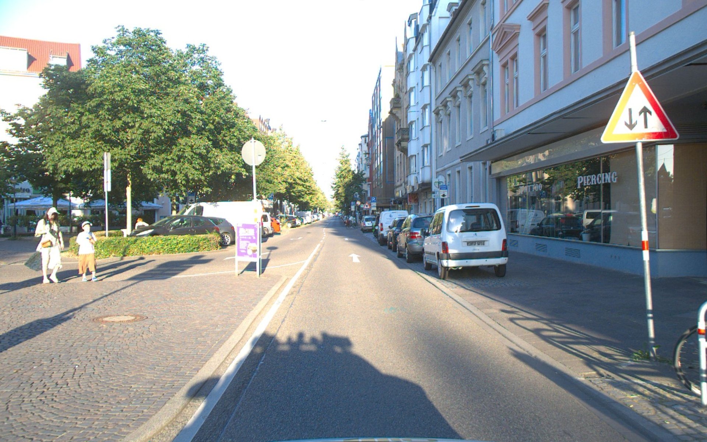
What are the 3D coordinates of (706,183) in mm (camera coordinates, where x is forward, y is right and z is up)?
(12593, 7359, 690)

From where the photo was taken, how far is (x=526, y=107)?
21.6m

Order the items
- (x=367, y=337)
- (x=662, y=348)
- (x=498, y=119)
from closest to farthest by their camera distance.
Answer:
(x=662, y=348) → (x=367, y=337) → (x=498, y=119)

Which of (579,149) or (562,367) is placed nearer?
(562,367)

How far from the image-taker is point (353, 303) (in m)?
10.7

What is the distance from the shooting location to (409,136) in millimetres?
53801

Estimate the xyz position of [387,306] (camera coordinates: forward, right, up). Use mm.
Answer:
(10519, 494, -1498)

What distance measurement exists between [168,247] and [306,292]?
39.3 ft

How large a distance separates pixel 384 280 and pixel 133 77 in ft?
53.5

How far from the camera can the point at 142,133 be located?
25.1 m

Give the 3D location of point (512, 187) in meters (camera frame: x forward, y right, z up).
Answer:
(25.87, 6.65, 1.24)

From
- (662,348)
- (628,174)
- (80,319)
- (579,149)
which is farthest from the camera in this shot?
(579,149)

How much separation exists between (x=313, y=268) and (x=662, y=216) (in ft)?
31.9

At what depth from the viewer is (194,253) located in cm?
2327

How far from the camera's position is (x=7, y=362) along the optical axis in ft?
20.0

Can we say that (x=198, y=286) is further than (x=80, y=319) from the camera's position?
Yes

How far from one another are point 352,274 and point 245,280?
3.60 metres

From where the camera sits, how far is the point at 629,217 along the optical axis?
14.2 meters

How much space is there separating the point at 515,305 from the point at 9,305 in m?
8.57

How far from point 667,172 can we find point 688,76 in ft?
10.7

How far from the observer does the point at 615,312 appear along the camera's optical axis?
30.0 feet

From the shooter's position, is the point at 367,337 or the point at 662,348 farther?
the point at 367,337

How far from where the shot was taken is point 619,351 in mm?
6799
